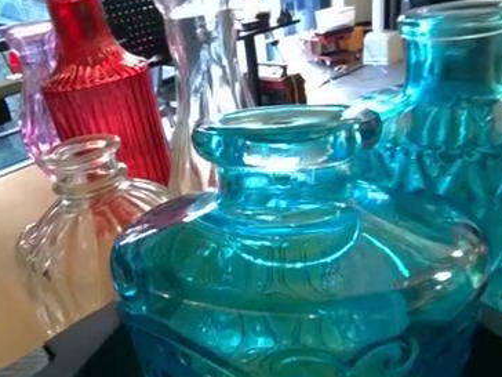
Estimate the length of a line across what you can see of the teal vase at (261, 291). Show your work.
Physical size ≈ 5.7 cm
Edges: (116, 291), (482, 291)
Size in the image = 482 - 116 = 366 px
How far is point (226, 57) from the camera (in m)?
0.171
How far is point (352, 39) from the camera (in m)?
4.180
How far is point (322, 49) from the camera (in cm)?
409.6
